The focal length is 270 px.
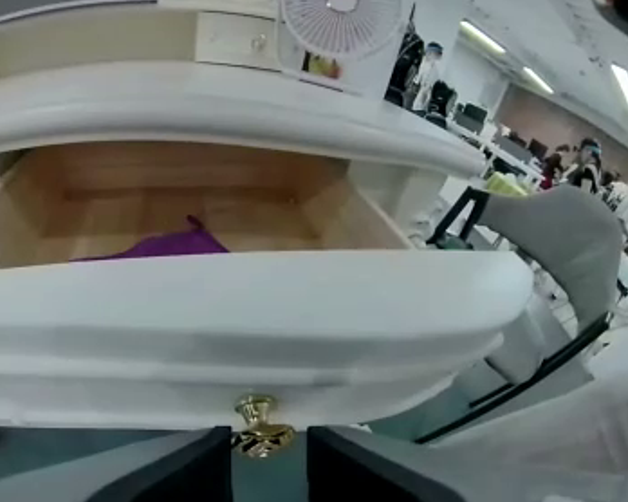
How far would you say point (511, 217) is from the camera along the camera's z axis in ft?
2.634

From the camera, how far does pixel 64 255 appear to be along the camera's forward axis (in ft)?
0.639

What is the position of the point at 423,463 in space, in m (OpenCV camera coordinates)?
(0.035, 0.061, 0.065)

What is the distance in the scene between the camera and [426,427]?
0.786 metres

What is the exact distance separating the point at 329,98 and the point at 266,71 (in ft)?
0.647

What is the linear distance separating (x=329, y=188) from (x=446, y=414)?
0.966 meters

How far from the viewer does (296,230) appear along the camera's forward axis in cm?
31.7

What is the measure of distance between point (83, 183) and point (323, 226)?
29.6cm

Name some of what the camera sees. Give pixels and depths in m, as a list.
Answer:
- open drawer (181, 313): 0.089 m

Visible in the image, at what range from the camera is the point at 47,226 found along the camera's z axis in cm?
21.0

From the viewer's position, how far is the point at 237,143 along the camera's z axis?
0.598ft

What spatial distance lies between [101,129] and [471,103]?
6470 mm

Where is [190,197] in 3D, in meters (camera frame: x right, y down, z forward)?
(-0.148, -0.068, 0.312)

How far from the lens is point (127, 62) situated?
12.91 inches

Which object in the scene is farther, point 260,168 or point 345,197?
point 260,168

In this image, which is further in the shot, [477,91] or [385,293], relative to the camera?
[477,91]

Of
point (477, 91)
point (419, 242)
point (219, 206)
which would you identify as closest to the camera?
point (219, 206)

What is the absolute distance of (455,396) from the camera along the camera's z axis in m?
0.918
